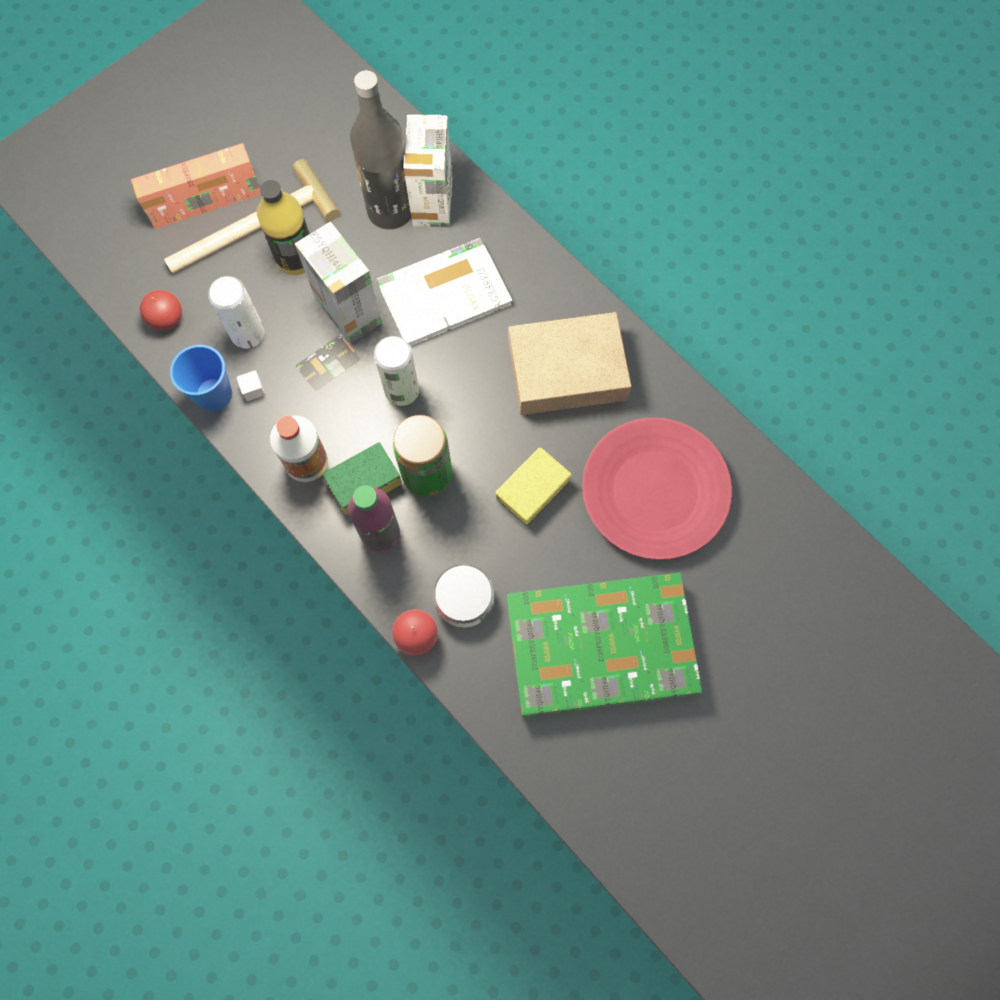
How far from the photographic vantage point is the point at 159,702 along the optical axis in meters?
2.025

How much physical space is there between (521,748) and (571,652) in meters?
0.147

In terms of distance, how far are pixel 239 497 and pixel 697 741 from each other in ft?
3.777

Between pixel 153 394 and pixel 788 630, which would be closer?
pixel 788 630

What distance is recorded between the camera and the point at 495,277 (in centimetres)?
160.8

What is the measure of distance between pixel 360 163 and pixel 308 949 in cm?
137.3

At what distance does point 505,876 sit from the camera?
192.3 centimetres

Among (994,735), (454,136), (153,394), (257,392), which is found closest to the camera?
(994,735)

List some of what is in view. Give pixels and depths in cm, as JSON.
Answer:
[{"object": "bottle", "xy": [379, 157], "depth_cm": 147.7}, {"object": "cup", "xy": [202, 376], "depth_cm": 155.8}]

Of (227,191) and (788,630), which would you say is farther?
(227,191)

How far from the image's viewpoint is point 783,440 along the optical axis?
2.181 m

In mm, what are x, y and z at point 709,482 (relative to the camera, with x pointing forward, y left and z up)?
(1508, -306, 26)

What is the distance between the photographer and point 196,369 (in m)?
1.538

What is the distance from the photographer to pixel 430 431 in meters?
1.398

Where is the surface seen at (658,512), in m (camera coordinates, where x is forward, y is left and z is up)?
(1.502, -0.230, -0.018)

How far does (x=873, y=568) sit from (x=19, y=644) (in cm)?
161.4

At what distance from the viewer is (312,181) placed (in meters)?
1.651

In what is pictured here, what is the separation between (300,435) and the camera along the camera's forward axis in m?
1.417
